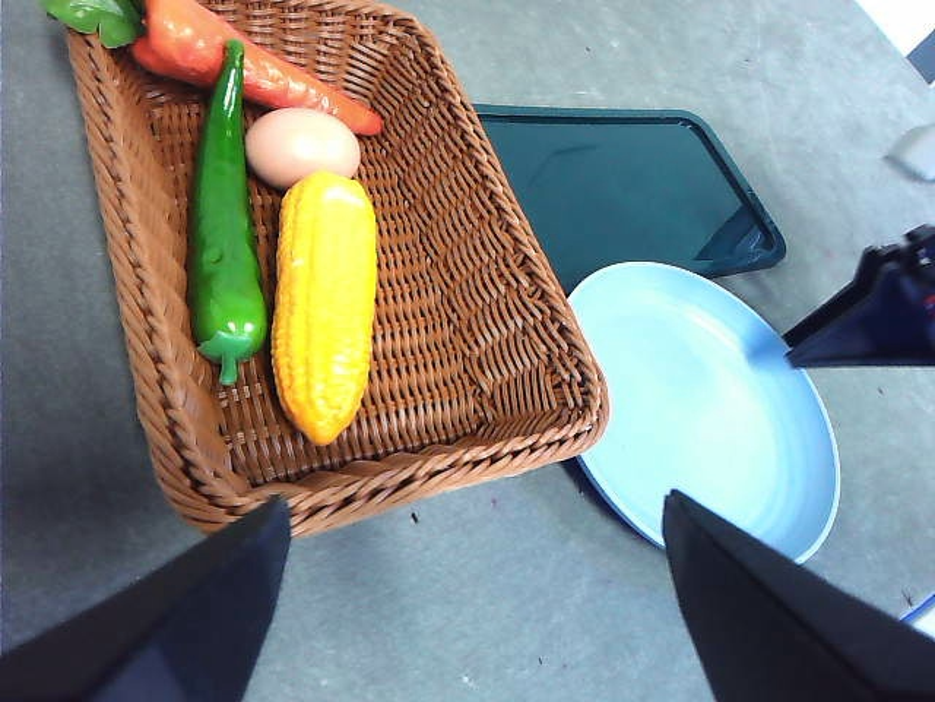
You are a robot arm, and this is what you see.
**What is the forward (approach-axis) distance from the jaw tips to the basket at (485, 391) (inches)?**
approx. 8.6 inches

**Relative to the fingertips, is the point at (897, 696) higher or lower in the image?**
lower

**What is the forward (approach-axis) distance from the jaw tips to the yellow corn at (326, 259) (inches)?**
approx. 7.5 inches

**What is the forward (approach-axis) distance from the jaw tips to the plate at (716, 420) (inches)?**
approx. 11.0 inches

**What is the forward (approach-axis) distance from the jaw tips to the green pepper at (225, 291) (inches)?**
approx. 6.9 inches

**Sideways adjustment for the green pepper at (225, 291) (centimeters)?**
11.1 centimeters left

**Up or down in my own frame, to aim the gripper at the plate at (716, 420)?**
down

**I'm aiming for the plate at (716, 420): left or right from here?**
right

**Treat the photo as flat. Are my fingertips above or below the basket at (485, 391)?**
below

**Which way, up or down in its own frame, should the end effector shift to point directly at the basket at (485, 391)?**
down

